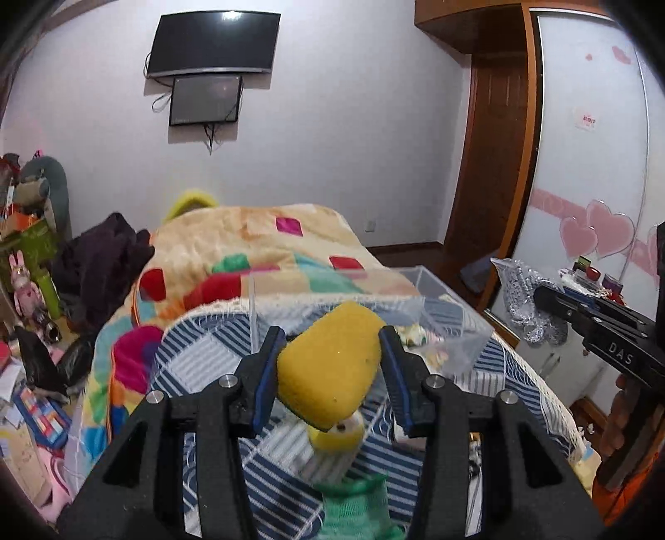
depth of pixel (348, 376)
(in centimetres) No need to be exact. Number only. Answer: 9
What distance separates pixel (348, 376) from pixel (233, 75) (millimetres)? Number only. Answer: 1525
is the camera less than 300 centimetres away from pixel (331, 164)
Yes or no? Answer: Yes.
